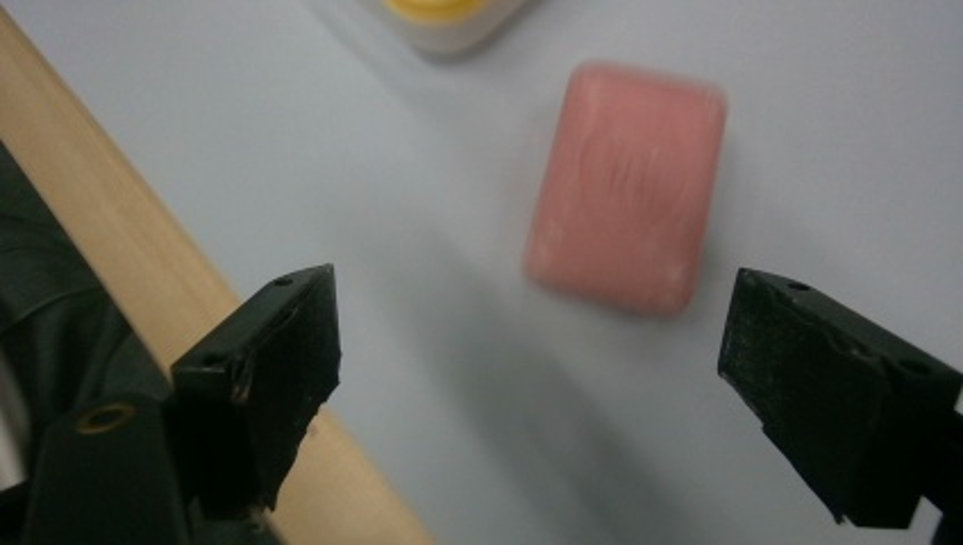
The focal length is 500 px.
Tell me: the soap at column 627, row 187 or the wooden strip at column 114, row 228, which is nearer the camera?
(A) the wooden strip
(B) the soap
B

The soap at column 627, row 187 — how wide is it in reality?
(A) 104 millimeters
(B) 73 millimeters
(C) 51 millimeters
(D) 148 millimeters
C

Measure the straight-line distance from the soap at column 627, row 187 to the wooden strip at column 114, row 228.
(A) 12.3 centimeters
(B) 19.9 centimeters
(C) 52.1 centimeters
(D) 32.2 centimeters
B

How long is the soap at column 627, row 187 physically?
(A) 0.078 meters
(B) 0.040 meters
A

